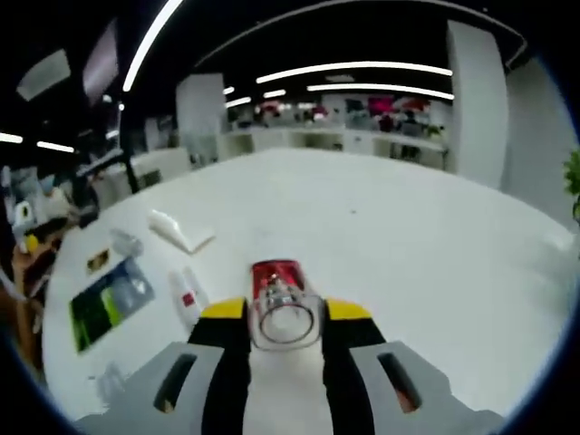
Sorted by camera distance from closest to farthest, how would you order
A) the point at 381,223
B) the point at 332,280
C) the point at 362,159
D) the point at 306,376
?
the point at 306,376 → the point at 332,280 → the point at 381,223 → the point at 362,159

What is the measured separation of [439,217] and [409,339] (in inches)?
11.71

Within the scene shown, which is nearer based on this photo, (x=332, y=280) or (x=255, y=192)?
(x=332, y=280)

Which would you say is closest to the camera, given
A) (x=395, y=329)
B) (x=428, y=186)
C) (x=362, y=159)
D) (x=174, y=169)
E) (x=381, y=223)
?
(x=395, y=329)

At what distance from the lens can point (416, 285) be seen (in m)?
0.19

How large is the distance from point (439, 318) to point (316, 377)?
15.2 centimetres

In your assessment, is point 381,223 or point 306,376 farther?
point 381,223

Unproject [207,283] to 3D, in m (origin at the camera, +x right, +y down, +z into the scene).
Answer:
(-0.102, 0.084, 0.218)

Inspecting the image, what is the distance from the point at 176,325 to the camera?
158 millimetres

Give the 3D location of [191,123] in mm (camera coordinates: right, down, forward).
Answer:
(-2155, -2073, 3527)

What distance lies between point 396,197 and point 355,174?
0.19 m

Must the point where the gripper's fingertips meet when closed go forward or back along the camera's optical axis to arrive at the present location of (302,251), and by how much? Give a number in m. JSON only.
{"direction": "forward", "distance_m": 0.143}

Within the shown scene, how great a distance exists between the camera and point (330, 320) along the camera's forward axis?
0.09 m

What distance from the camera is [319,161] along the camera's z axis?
72.2 centimetres

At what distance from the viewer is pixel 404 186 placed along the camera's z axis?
1.533 ft

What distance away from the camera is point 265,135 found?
2.77m

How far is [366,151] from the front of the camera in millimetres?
2033

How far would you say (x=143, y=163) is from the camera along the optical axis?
5.058 ft

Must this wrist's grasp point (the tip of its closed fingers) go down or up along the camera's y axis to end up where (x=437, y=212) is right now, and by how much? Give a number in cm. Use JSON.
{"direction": "up", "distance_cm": 6.5}

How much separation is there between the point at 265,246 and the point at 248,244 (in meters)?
0.03

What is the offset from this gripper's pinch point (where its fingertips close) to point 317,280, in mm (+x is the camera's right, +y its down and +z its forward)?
(23, 20, 90)

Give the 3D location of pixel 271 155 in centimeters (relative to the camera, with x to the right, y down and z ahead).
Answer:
(-8.2, -29.1, 87.9)

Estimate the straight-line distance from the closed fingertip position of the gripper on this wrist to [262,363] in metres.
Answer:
0.08

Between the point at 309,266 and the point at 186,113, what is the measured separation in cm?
464.8

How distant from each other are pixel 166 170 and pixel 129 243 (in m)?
1.95

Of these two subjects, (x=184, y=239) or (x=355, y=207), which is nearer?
(x=184, y=239)

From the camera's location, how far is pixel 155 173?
1.67m
